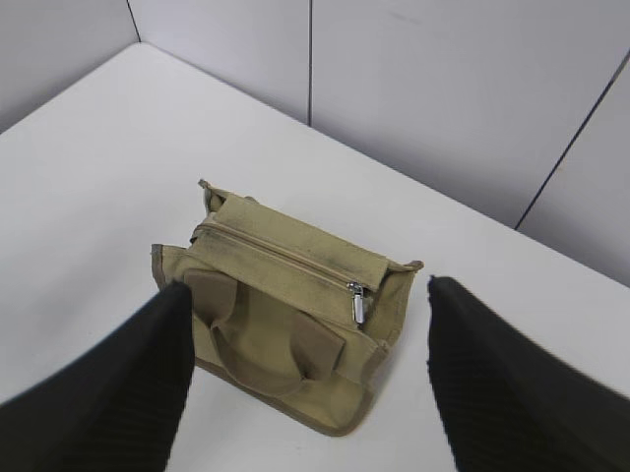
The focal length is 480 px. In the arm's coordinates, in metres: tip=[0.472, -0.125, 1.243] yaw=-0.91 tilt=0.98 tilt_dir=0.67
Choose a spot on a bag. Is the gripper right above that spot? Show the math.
Bag: at (258, 258)
Spot straight below the gripper: below the picture
Error right in the picture ≈ -0.048 m
Error up in the picture ≈ 0.168 m
Picture right, in the arm's axes = (cos(yaw), sin(yaw)) = (cos(-0.91), sin(-0.91)) = (0.614, -0.790)
Picture up, in the arm's axes = (-sin(yaw), cos(yaw)) = (0.790, 0.614)
Move = error right · picture right + error up · picture up = -0.048 · (0.614, -0.790) + 0.168 · (0.790, 0.614) = (0.103, 0.141) m
New position = tip + move = (0.472, -0.125) + (0.103, 0.141) = (0.575, 0.016) m
Length of the move = √(0.103² + 0.141²) = 0.175 m
Lined up (within 0.02 m)? 0.175 ≥ 0.02, so no
